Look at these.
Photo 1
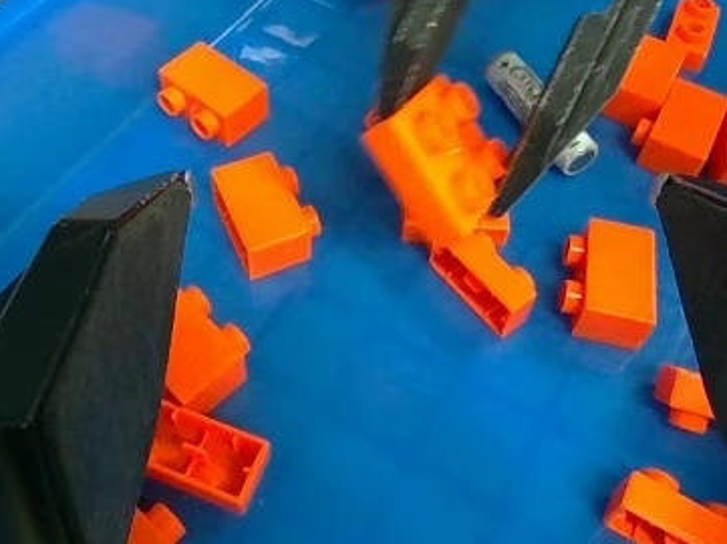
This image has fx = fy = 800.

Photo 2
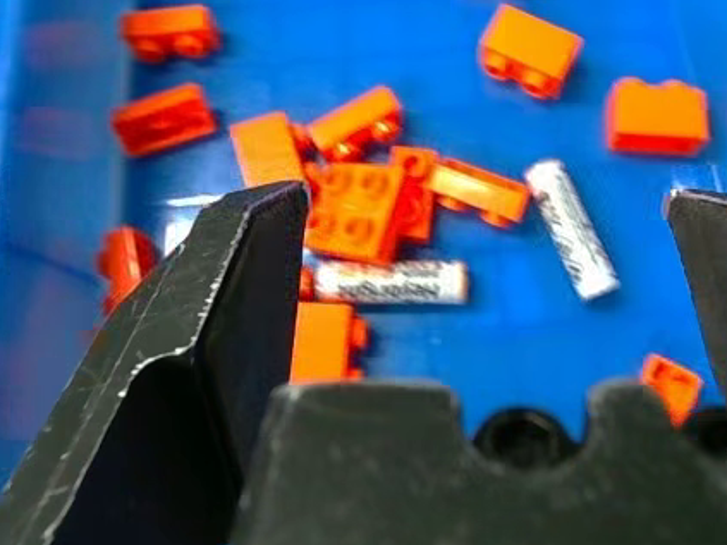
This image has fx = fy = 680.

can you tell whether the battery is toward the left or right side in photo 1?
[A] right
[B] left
[A]
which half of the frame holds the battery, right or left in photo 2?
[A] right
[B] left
[A]
